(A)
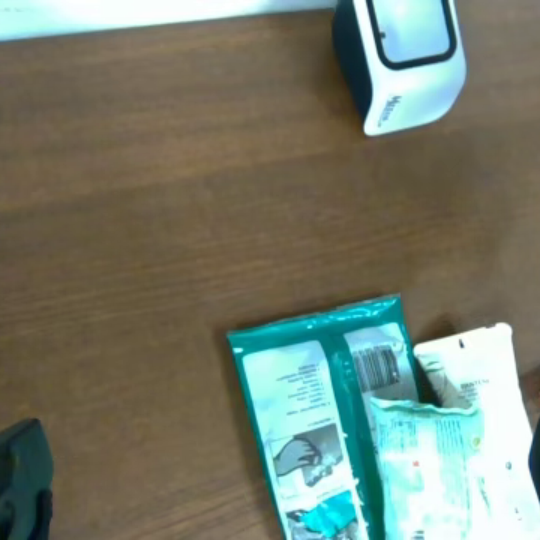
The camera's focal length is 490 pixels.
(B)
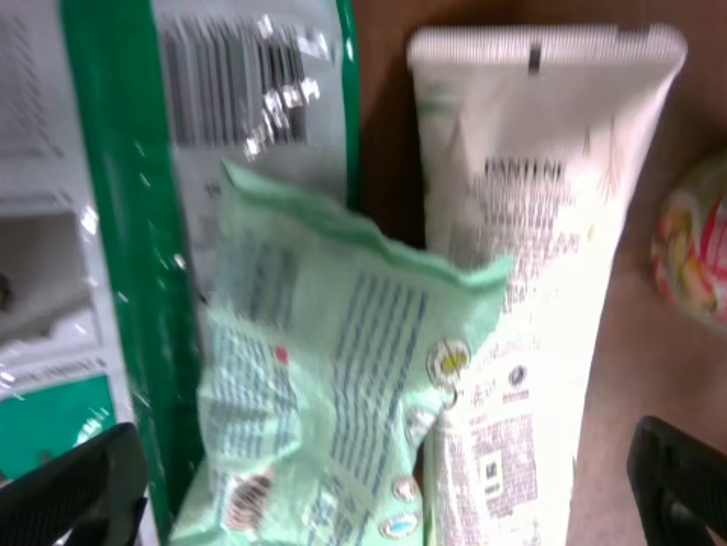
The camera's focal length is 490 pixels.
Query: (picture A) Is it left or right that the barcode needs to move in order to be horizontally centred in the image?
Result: Left
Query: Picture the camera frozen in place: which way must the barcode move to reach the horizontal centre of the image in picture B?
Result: Right
